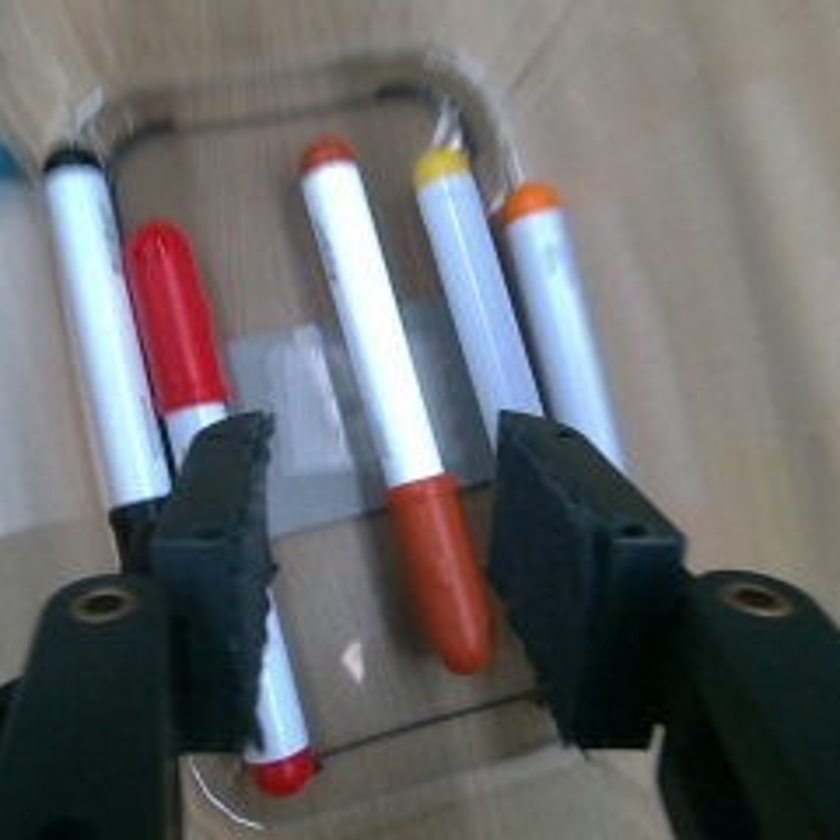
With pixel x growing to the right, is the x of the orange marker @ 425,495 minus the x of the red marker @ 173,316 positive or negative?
positive

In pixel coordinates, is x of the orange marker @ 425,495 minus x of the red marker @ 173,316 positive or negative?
positive

